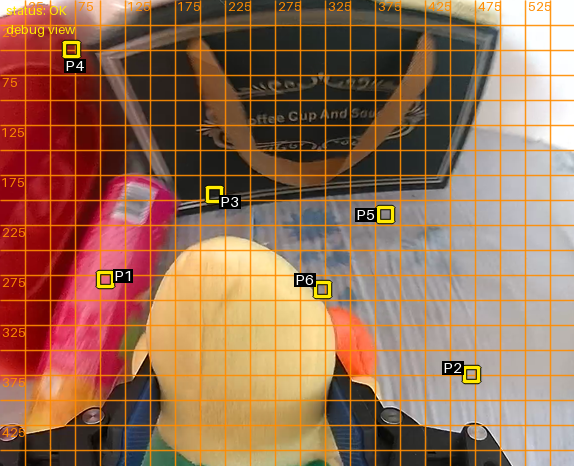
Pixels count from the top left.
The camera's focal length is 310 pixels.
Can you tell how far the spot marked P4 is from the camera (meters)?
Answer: about 0.191 m
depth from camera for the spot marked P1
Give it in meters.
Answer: about 0.171 m
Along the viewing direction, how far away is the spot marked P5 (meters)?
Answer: about 0.268 m
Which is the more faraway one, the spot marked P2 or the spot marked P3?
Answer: the spot marked P3
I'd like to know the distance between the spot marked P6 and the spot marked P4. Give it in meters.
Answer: about 0.307 m
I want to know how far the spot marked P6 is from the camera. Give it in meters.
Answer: about 0.228 m
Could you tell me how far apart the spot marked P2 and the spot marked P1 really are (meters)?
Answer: about 0.271 m
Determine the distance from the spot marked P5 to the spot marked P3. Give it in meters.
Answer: about 0.154 m
